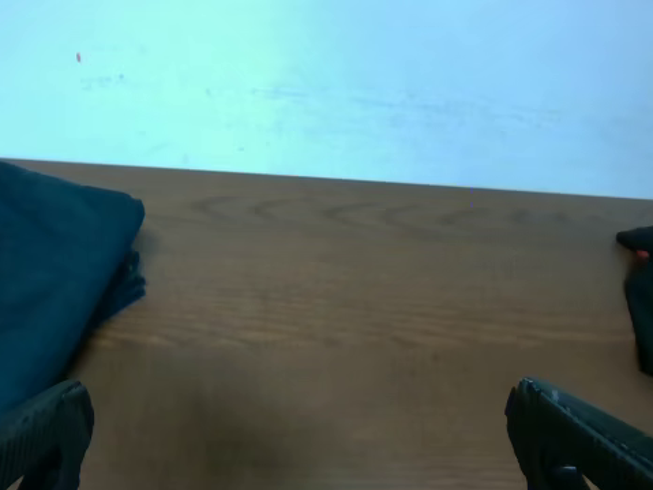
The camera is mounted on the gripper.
### Suppose you drive the end effector forward by 0.6 meters. Would you still come up short of the black garment at (0,260)? (Y/N)
N

### From the wrist camera view, is the black garment at (0,260) on the gripper's left side? (Y/N)
Y

